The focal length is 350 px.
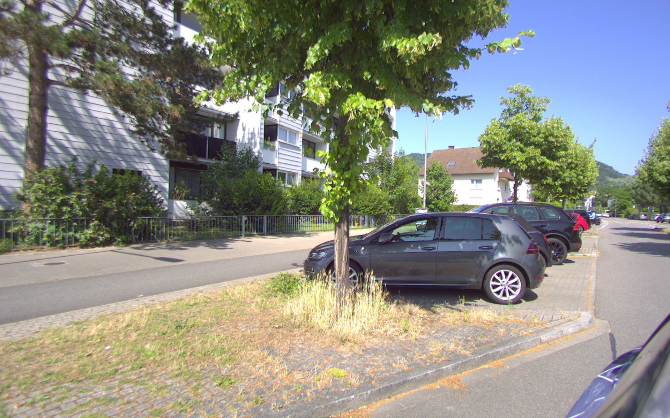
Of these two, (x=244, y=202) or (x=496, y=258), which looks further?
(x=244, y=202)

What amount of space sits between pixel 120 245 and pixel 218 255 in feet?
10.4

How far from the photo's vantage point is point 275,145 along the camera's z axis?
20496 mm

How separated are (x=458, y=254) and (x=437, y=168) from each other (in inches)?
1389

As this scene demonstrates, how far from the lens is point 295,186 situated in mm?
4149

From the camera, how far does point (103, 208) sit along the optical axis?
31.1 ft

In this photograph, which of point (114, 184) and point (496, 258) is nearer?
point (496, 258)

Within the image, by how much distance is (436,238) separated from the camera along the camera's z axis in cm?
577

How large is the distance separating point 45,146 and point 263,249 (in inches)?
386

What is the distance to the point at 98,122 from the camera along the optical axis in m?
14.4

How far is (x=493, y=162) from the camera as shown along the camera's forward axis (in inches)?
522

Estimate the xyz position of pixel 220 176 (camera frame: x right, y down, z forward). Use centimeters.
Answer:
(-502, -126, 1587)

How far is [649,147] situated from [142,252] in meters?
34.9

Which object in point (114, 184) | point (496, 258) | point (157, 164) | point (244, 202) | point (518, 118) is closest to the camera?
point (496, 258)

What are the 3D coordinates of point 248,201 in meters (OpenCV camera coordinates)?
(-3.45, -0.15, 14.49)

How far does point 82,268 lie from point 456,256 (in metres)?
7.14

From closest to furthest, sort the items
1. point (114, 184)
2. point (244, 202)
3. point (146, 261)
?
point (146, 261) → point (114, 184) → point (244, 202)

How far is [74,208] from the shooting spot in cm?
914

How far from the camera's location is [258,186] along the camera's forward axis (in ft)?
48.6

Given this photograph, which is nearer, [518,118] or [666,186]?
[518,118]

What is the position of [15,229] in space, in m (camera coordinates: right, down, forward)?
(-7.72, 0.59, 8.50)

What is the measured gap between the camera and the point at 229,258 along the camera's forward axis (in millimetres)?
8730

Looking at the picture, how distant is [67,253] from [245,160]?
9.17m
